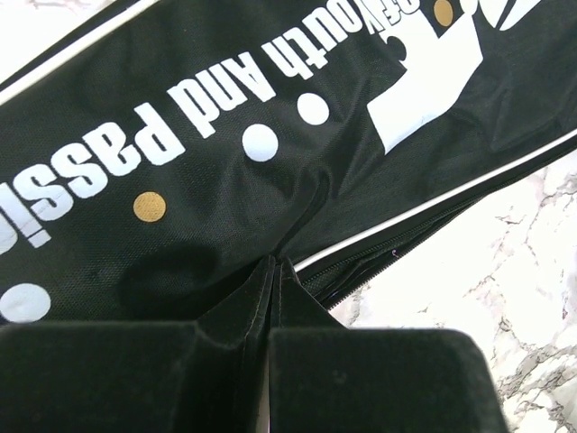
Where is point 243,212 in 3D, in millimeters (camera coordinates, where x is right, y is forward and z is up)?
(-17, 131, 3)

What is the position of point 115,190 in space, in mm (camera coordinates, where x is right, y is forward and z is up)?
(-57, 115, 10)

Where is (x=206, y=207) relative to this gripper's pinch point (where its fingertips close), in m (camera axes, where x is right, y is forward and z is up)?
(-0.023, -0.024, 0.023)

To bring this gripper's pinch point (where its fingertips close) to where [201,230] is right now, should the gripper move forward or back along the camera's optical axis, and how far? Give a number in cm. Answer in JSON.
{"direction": "back", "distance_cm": 2.5}

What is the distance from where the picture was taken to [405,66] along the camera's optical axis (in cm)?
16.3

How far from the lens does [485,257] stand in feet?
0.726

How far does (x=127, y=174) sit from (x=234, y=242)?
0.043 metres

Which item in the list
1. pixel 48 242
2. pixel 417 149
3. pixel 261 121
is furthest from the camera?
pixel 417 149

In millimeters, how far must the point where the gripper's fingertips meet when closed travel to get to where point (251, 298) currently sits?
51

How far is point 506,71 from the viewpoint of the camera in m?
0.203

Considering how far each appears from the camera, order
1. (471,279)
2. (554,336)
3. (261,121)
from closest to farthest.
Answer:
1. (261,121)
2. (471,279)
3. (554,336)

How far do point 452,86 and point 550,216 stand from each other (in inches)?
5.56

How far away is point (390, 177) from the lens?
0.553 feet

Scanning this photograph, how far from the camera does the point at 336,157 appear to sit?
0.148 m

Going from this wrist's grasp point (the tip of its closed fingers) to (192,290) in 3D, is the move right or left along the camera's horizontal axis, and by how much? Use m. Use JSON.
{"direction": "left", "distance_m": 0.030}

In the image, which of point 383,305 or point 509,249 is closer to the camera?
point 383,305

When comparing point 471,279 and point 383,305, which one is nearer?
point 383,305

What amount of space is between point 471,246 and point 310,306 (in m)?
0.162

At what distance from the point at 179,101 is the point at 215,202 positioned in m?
0.037

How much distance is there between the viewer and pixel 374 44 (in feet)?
0.504

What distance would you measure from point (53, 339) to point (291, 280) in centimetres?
8.4

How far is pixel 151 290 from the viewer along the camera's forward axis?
0.398ft

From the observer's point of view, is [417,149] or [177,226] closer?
[177,226]

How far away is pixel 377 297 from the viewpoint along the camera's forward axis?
0.186 meters

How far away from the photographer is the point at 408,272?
7.66 inches

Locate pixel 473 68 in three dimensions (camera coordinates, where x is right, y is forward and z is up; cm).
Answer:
(9.8, 18.8, 8.2)

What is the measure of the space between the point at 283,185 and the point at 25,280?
0.295 feet
